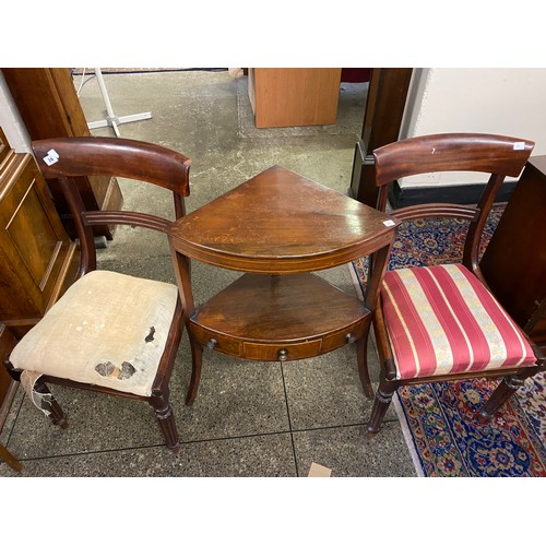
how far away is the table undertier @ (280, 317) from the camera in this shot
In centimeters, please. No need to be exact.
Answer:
Close to 177 cm.
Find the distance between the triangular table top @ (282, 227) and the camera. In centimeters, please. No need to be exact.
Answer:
Roughly 150 cm from the viewpoint.
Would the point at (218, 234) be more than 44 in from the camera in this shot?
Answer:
Yes.
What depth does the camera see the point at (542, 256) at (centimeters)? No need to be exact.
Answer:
Estimated at 196 cm.
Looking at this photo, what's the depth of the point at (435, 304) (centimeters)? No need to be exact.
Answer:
About 182 cm.
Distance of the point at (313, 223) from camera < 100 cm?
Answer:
No.
